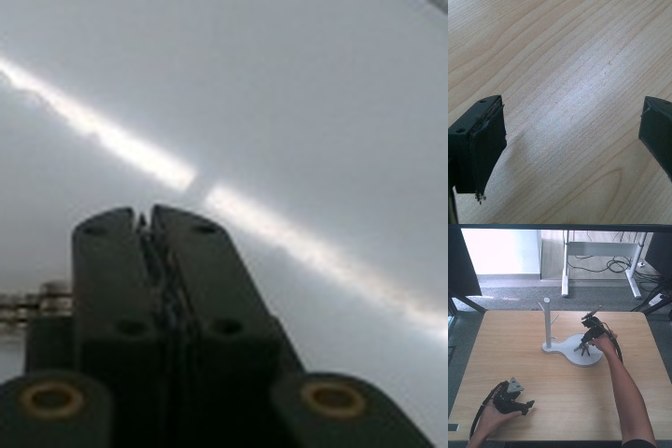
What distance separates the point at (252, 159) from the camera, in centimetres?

14.0

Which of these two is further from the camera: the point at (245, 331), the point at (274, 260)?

point at (274, 260)

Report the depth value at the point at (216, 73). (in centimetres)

14.1

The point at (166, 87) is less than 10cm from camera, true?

no

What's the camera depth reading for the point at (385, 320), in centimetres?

13.7

